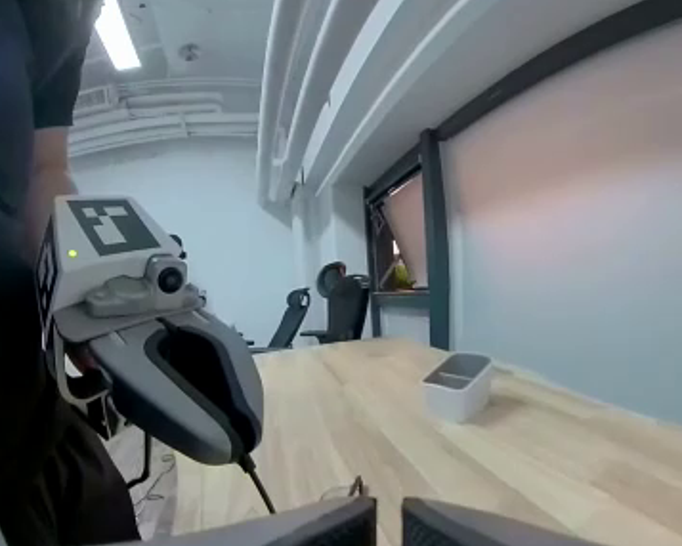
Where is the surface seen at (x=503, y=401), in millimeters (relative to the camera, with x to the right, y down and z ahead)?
(307, 232, 450)

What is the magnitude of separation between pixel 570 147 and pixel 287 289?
2790mm

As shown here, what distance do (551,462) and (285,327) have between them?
2127mm

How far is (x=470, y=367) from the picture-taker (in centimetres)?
48.7

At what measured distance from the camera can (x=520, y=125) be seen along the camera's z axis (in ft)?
3.335

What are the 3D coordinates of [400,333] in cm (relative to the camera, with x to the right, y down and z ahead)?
(44.2, 44.2, 210.2)

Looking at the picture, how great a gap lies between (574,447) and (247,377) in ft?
1.376

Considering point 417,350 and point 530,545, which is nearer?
point 530,545

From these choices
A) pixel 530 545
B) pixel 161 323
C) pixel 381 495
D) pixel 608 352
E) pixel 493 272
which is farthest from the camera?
pixel 493 272

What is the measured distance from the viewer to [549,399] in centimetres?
42.6

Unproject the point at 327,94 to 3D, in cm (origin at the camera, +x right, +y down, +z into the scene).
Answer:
(-9.0, -94.6, 151.0)

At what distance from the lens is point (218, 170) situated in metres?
3.163

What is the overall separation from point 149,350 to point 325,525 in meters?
0.144

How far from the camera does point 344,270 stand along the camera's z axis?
5.078 feet

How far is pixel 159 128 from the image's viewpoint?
2.768 m

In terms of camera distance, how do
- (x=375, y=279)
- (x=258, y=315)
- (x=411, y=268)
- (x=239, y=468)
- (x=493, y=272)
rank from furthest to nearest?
(x=258, y=315) → (x=375, y=279) → (x=411, y=268) → (x=493, y=272) → (x=239, y=468)

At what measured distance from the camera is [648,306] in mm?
545

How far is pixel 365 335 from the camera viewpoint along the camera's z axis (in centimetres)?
244.2

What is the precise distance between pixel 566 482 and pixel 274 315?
308.4 cm

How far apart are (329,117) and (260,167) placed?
2.569 ft

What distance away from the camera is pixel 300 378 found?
75.3 cm
